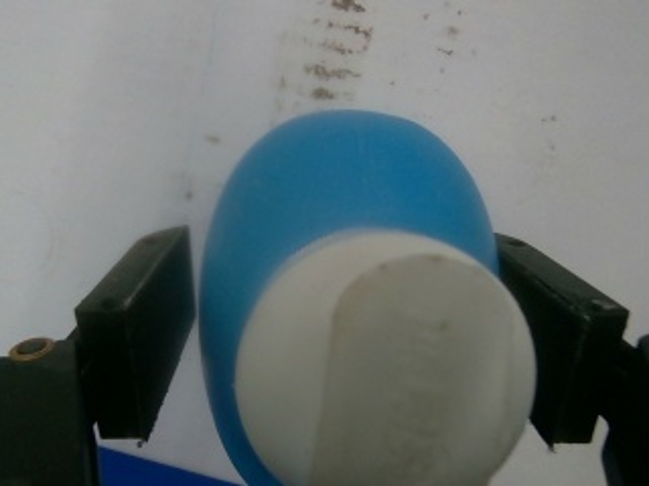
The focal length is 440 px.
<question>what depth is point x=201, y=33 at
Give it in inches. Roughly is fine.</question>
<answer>9</answer>
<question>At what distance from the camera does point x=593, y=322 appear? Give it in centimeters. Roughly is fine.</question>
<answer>7</answer>
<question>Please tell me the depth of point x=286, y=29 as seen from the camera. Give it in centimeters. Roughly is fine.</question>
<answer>22</answer>
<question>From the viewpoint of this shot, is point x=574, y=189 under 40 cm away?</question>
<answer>Yes</answer>
